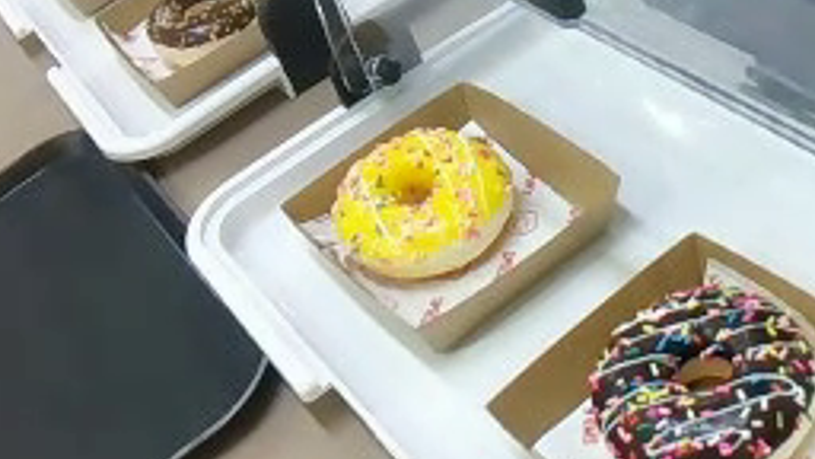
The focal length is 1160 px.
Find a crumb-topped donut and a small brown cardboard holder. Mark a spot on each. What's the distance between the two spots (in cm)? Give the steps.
Crumb-topped donut: at (701, 384), depth: about 45.8 cm
Small brown cardboard holder: at (456, 304), depth: about 54.4 cm
Gap across the image: about 10.8 cm
Depth gap = 54.4 - 45.8 = 8.6 cm
Straight-line distance = sqrt(gap across the image^2 + depth gap^2) = sqrt(10.8^2 + 8.6^2) = 13.8 cm
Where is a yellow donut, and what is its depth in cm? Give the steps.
Location: (421, 208)
Opposite edges: (335, 226), (511, 181)
Span in the image = sqrt((511 - 335)^2 + (226 - 181)^2) = 182 px
True span: about 9.0 cm
Distance from the camera = focal length * true span / span in the image = 1160 * 9.0 / 182 = 57.4 cm
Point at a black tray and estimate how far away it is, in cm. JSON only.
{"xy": [30, 364], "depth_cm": 62.3}
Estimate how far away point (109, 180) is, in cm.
72.3
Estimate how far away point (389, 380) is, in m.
0.56
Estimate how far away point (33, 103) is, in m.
0.82
